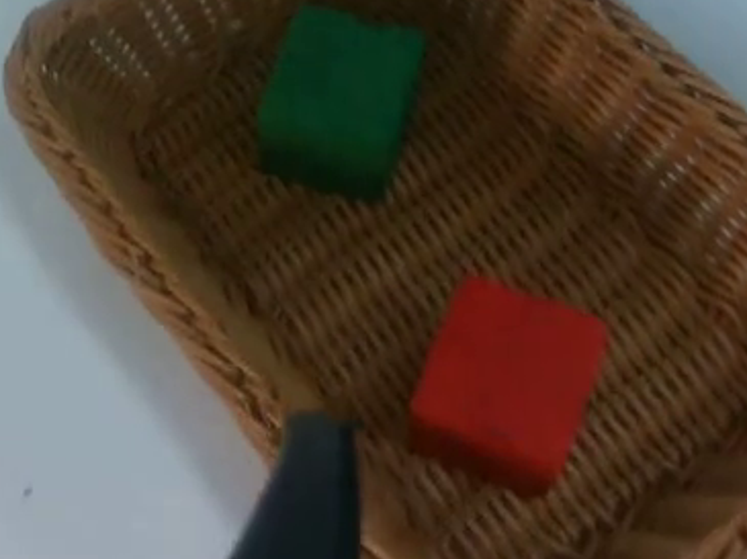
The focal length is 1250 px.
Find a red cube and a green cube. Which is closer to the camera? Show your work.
Red cube: pixel (506, 375), depth ≈ 39.0 cm
Green cube: pixel (340, 99), depth ≈ 43.8 cm
Comparison: 39.0 < 43.8
Answer: red cube
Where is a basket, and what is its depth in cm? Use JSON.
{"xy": [119, 193], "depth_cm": 43.3}
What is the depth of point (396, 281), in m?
0.462
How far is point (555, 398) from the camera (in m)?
0.385
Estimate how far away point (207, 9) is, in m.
0.495
